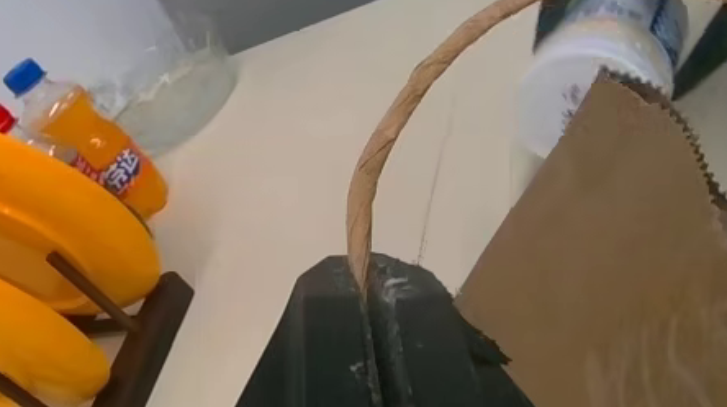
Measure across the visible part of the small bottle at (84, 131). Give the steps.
Real size ≈ 16.2 cm
Edge pixels: (8, 72), (166, 194)
Size in pixels = √((166 - 8)² + (194 - 72)²) = 200 px
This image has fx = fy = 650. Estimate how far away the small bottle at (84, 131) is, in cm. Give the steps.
Distance from the camera = focal length × real size / size in pixels = 650 × 16.2 / 200 = 52.6 cm
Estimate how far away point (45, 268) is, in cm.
41.4
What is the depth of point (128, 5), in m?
0.804
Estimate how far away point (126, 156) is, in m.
0.556
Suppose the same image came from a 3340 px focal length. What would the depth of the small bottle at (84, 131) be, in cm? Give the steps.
Distance from the camera = focal length × real size / size in pixels = 3340 × 16.2 / 200 = 270.5 cm
